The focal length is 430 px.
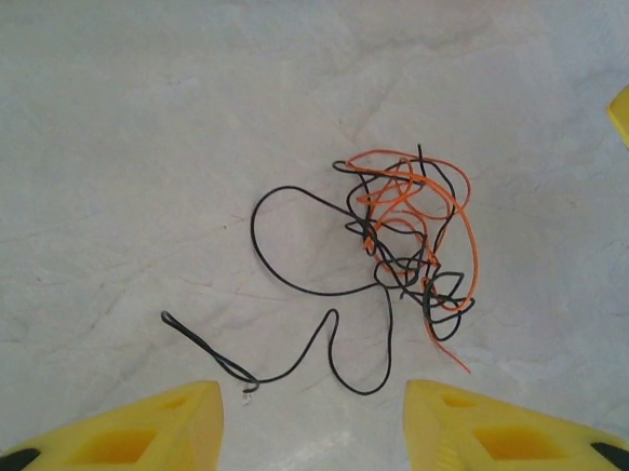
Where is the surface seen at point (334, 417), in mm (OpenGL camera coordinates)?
(11, -102, -234)

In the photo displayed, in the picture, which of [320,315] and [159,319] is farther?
[320,315]

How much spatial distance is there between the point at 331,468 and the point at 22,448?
0.649ft

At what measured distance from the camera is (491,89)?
351mm

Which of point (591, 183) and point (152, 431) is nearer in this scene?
point (152, 431)

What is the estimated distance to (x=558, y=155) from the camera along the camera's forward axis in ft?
1.253

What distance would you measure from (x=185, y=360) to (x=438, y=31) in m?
0.299

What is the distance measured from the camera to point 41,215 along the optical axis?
7.25 inches

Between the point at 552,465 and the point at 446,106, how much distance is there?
0.300 metres

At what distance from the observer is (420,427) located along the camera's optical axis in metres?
0.081

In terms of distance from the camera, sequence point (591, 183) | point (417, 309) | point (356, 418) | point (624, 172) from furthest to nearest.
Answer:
point (624, 172), point (591, 183), point (417, 309), point (356, 418)

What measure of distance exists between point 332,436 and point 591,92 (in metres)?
0.419

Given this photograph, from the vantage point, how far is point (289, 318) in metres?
0.232

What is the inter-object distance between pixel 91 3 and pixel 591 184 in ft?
1.393

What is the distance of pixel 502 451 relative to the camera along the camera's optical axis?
0.072m

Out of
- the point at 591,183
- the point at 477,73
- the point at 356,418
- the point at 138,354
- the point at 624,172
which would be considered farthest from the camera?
the point at 624,172

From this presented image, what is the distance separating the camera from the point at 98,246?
0.193 m

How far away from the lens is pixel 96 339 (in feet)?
0.611

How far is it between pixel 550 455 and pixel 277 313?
0.175 m

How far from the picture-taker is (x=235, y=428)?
0.208m

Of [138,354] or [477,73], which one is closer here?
[138,354]

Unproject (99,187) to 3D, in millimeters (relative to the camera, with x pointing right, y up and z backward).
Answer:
(-101, 23, -197)

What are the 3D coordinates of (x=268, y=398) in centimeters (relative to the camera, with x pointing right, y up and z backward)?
(-2.4, -8.5, -21.9)
